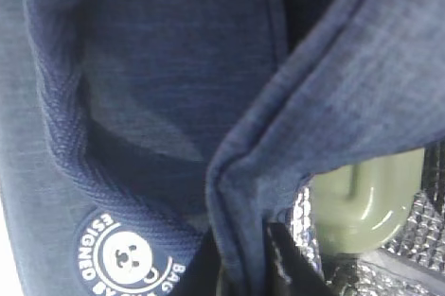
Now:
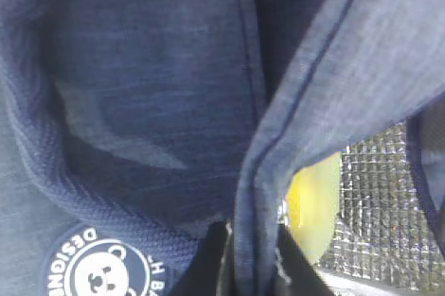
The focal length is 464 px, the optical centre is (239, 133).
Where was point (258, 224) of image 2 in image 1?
moved
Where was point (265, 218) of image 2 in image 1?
moved
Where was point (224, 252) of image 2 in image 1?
on the gripper
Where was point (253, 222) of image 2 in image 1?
moved
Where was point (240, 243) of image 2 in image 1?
moved
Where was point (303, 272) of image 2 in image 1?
on the gripper
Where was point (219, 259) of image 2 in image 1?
on the gripper
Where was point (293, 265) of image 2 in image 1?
on the gripper
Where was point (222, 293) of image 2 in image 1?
on the gripper
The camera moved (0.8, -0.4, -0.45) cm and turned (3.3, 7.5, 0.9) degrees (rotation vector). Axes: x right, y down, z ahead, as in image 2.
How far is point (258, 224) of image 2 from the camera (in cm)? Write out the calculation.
Match in image 1: it moved, so can't triangulate
Estimated depth ≈ 9.4 cm
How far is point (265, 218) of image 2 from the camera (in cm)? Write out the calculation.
Match in image 1: it moved, so can't triangulate
Estimated depth ≈ 9.5 cm
